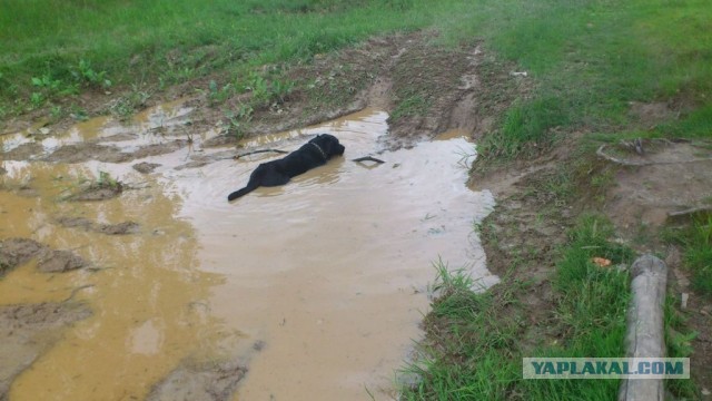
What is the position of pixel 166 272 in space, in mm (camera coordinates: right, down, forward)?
(-1423, 538, 4566)

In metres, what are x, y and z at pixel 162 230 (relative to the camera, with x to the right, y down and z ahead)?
(-1.64, 0.25, 5.17)

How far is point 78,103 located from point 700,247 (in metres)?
8.05

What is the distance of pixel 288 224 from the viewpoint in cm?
522

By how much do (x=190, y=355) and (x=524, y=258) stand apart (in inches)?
93.3

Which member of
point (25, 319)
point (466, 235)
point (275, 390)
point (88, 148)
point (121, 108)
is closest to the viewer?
point (275, 390)

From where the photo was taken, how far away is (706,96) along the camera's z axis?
20.3ft

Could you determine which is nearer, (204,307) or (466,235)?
(204,307)

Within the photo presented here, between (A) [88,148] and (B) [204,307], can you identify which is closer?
(B) [204,307]

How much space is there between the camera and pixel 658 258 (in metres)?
3.70

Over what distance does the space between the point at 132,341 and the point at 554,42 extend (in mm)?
7366

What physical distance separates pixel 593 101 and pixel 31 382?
227 inches

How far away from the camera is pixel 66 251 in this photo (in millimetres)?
4867

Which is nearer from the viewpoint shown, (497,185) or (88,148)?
(497,185)

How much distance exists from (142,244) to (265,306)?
1464 mm

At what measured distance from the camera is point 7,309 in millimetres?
4141

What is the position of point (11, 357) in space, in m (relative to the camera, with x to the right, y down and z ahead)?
(-2.08, 0.94, 3.67)

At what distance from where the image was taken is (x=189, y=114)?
811 cm

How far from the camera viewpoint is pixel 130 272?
4.57m

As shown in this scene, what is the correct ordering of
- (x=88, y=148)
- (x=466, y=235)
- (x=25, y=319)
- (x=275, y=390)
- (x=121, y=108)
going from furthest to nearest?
1. (x=121, y=108)
2. (x=88, y=148)
3. (x=466, y=235)
4. (x=25, y=319)
5. (x=275, y=390)

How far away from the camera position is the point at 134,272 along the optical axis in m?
4.58

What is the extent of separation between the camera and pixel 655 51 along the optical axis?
7.68 metres

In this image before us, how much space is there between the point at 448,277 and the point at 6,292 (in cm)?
316
